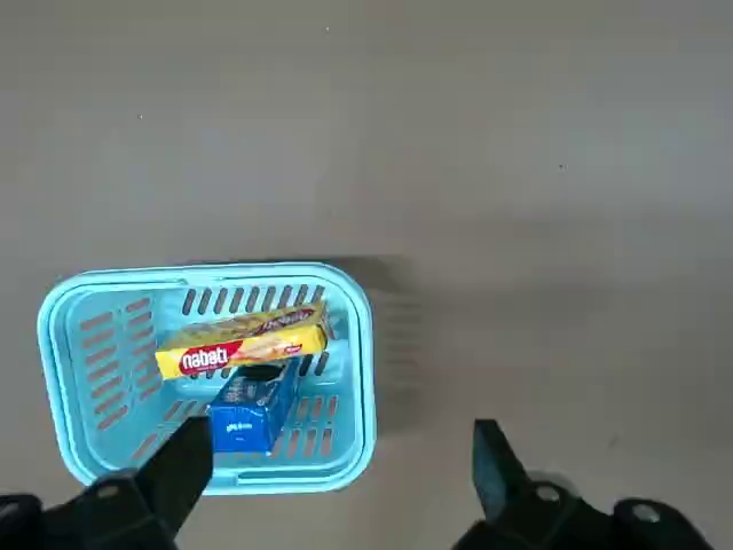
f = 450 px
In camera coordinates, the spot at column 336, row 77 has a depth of 54.5 centimetres.
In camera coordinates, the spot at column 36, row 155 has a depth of 56.7 centimetres.
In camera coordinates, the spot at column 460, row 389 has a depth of 61.8 centimetres.
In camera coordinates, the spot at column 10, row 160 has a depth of 56.9 centimetres.
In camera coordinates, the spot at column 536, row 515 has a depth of 8.9 centimetres.
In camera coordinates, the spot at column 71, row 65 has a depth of 54.7 centimetres.
